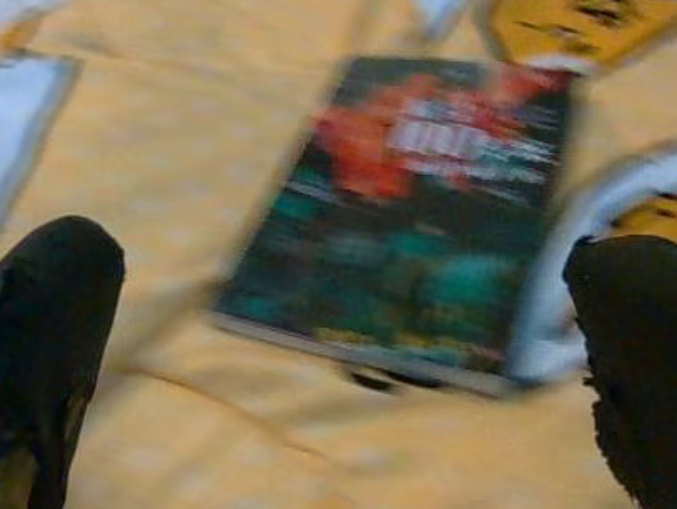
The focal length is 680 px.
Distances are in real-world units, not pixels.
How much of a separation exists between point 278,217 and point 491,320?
0.120 meters

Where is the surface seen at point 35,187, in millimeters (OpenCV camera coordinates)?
(-161, -36, 348)

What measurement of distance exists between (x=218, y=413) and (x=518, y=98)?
0.742 ft

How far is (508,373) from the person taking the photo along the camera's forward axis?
269 millimetres

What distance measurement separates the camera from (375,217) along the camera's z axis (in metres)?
0.333

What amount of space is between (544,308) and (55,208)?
241mm

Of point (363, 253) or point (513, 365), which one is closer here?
point (513, 365)

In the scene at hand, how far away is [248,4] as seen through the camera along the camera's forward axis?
45.9cm

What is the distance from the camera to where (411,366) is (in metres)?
0.280

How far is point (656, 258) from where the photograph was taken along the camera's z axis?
0.293ft

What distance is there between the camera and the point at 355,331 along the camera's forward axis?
0.296 m

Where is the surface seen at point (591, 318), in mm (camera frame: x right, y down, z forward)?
(36, 9, 100)

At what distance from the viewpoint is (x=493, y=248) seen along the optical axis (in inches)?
12.08

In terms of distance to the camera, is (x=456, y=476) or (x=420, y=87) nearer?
(x=456, y=476)

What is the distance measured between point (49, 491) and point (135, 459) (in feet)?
0.765

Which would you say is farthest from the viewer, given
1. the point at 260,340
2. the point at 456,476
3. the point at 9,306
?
the point at 260,340

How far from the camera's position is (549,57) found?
416 millimetres

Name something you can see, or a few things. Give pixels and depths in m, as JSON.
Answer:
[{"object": "book", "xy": [415, 218], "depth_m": 0.328}]
